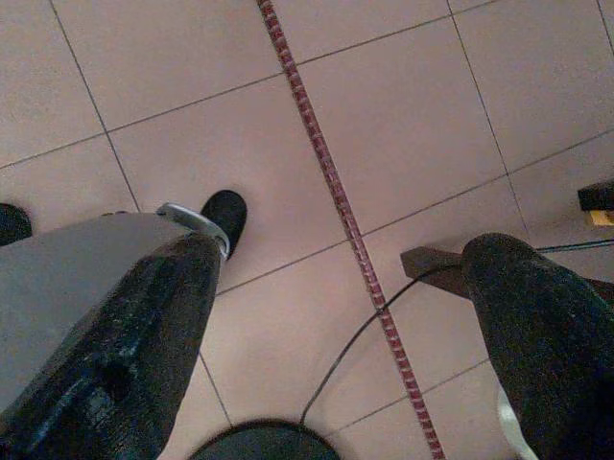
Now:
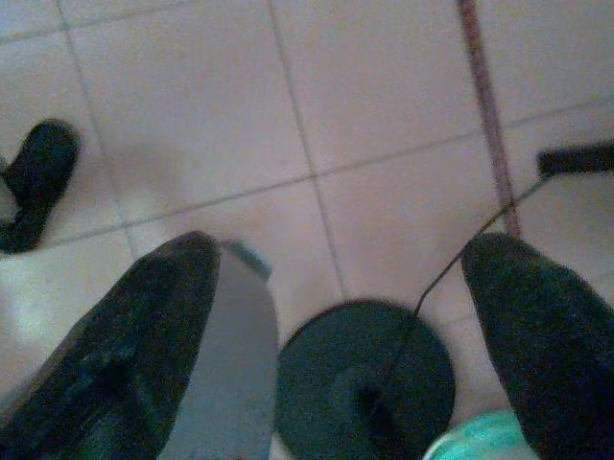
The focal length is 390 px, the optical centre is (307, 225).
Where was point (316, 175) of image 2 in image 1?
hidden
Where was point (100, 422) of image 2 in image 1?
on the gripper
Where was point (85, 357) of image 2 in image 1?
on the gripper
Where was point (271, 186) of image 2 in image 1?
hidden
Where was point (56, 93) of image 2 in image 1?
out of view
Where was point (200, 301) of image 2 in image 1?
on the gripper
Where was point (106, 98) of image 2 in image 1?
out of view
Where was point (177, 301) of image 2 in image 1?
on the gripper
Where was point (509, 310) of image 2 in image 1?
on the gripper
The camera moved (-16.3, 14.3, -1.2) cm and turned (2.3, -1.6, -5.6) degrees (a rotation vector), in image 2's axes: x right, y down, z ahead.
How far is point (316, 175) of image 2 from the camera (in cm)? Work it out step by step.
In image 1: hidden, so can't triangulate
Estimated depth ≈ 65.1 cm
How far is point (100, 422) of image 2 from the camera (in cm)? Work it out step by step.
In image 1: it moves with the camera, so can't triangulate
Estimated depth ≈ 5.5 cm
